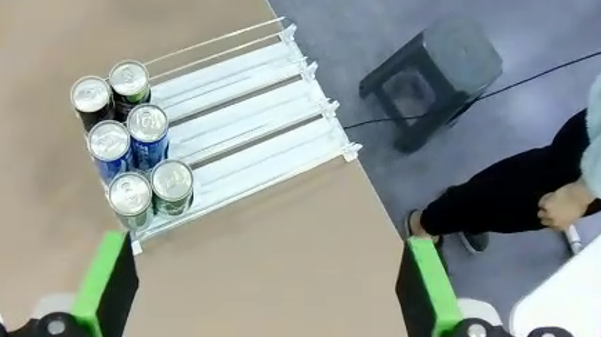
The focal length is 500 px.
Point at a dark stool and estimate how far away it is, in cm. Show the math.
Location: (433, 76)
Opposite edges: (403, 45), (460, 114)
Span in pixels = √((460 − 403)² + (114 − 45)²) = 89 px
Real span ≈ 29.7 cm
Distance = focal length × real span ÷ span in pixels = 500 × 29.7 ÷ 89 = 166.9 cm
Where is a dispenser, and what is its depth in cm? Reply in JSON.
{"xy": [246, 111], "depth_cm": 77.9}
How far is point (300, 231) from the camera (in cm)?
72.4
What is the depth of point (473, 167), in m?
1.868
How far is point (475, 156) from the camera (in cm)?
189.1
